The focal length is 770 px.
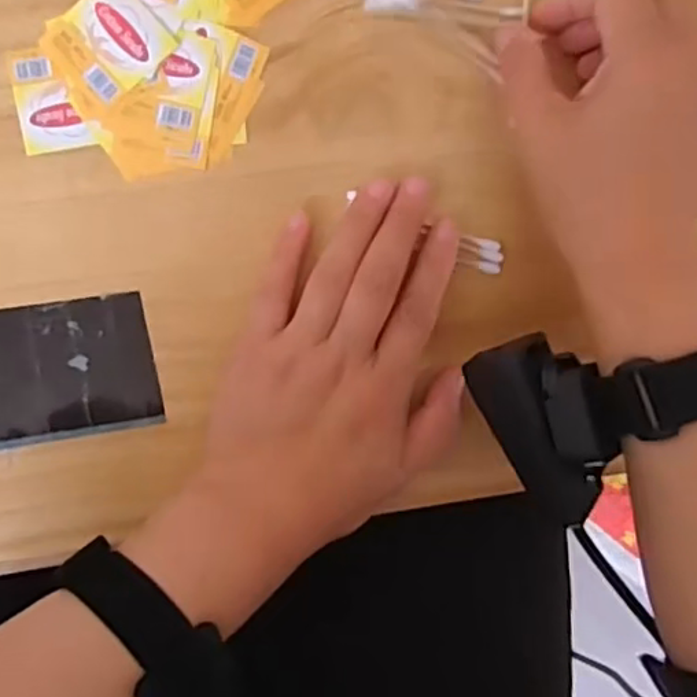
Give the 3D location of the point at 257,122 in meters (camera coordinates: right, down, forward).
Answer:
(-0.039, -0.096, 0.321)

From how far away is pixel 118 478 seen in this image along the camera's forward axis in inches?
13.46

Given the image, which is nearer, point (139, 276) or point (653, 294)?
point (653, 294)

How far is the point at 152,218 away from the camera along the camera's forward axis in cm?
32.4

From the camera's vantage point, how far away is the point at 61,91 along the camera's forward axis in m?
0.309

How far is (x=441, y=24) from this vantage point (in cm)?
31.5

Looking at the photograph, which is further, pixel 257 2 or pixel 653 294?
pixel 257 2

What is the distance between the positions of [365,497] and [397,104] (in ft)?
0.548

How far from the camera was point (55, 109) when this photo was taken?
0.311 meters

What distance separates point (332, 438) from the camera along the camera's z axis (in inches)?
12.44

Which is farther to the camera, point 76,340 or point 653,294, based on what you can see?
point 76,340

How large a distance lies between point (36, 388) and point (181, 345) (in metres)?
0.066

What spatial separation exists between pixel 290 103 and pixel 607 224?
0.454ft

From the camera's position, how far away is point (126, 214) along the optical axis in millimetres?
323

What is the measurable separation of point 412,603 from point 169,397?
0.569 ft

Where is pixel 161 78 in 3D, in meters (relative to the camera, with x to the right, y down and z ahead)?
(-0.078, -0.112, 0.310)

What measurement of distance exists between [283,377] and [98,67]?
14.9cm

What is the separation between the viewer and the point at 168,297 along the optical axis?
1.088ft

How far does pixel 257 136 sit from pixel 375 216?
0.061 meters

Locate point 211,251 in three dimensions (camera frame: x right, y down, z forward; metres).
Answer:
(-0.059, -0.042, 0.329)

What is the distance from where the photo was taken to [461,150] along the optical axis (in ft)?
1.090
